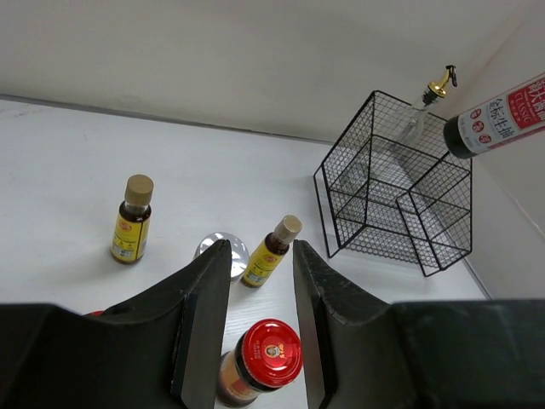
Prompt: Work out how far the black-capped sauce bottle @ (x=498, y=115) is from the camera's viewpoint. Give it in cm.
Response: 40.3 cm.

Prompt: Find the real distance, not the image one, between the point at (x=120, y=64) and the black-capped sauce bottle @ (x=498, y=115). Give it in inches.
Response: About 23.2 in.

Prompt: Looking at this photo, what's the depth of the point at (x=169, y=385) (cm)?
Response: 6.8 cm or so.

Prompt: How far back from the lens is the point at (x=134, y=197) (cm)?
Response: About 36.5 cm from the camera.

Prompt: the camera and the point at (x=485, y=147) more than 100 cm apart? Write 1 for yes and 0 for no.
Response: 0

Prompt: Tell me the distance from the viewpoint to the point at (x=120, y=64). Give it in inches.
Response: The point at (x=120, y=64) sits about 22.8 in away.

